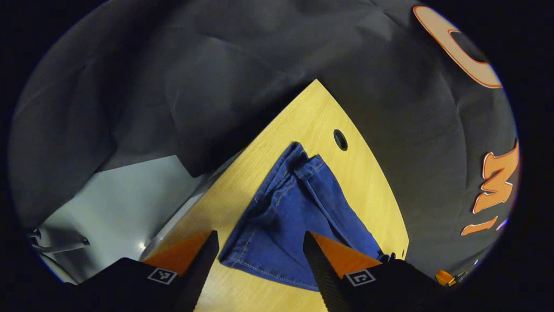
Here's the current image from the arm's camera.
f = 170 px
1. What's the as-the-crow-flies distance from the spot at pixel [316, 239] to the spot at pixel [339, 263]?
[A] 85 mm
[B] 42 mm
B
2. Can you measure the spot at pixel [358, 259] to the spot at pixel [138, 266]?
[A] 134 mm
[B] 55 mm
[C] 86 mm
A
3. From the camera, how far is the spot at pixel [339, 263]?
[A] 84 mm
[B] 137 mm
A
